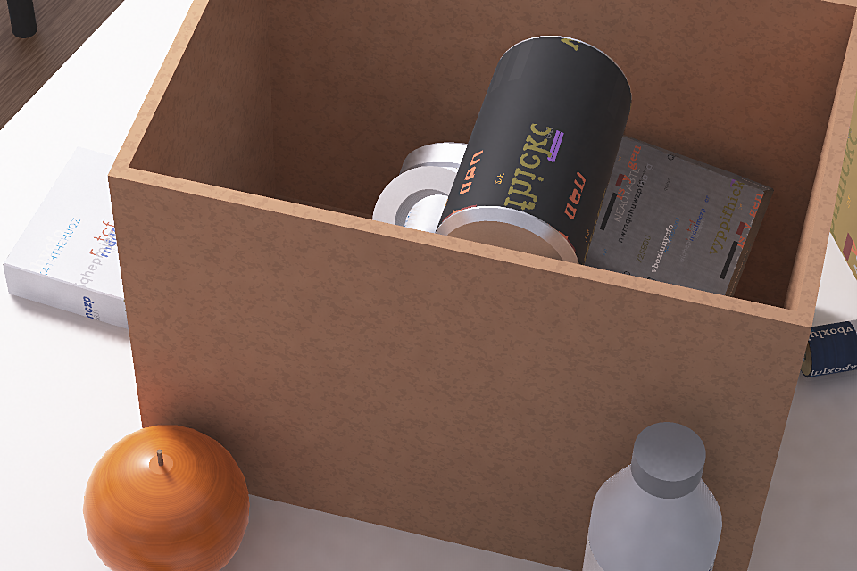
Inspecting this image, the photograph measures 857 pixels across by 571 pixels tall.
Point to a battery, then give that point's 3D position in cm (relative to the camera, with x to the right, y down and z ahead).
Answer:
[831, 349], at (20.9, 3.3, 109.4)

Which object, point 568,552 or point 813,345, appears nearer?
point 568,552

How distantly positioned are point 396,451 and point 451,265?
0.474 ft

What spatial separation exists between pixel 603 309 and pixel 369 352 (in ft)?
0.393

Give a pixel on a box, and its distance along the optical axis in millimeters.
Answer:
(677, 219), 1061 millimeters

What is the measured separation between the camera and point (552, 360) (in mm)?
911

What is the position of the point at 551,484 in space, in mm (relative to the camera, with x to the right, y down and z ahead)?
(57, 93, 982)

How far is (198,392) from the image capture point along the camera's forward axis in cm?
100.0

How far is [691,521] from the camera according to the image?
2.929 ft

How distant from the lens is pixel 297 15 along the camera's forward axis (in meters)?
1.070

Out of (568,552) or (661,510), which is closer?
(661,510)

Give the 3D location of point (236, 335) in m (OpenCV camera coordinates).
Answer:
(-0.087, 0.022, 0.957)

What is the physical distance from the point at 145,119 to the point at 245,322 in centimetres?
10.3

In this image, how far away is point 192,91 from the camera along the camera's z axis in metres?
0.970

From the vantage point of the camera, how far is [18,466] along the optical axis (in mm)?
1064

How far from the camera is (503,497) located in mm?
1000

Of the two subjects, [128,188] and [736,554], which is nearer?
[128,188]

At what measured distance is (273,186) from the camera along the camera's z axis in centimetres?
117.1
